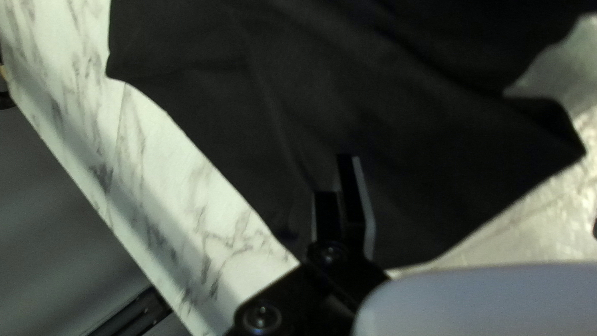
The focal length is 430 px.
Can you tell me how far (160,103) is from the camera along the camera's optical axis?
15.28 inches

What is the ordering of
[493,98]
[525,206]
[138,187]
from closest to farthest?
1. [493,98]
2. [525,206]
3. [138,187]

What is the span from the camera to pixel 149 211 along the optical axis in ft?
1.809

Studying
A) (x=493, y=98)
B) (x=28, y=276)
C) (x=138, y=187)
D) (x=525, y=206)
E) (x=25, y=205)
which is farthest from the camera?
(x=25, y=205)

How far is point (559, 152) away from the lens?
18.0cm

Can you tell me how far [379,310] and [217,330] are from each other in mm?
565

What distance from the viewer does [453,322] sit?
0.068 metres

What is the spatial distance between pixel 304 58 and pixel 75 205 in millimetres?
626

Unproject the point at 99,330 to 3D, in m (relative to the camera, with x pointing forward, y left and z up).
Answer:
(0.633, 0.293, -0.239)

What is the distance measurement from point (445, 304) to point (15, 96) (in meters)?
0.824

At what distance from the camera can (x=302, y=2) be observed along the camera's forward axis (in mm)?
217

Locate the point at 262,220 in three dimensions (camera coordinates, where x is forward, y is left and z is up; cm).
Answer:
(38.9, 3.3, -4.7)

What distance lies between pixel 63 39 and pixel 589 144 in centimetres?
51.5

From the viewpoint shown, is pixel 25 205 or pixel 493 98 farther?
pixel 25 205

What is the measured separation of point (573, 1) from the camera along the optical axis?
0.519 ft

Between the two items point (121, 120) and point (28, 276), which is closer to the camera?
point (121, 120)

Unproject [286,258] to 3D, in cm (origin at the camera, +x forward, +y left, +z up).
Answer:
(38.9, 1.1, -8.1)

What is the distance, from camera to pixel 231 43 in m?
0.291

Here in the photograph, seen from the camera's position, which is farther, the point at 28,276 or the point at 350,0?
the point at 28,276

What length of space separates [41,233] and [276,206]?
51.8 cm

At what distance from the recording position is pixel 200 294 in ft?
1.861

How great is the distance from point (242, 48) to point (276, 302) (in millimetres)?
217

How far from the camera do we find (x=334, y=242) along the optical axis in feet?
0.350
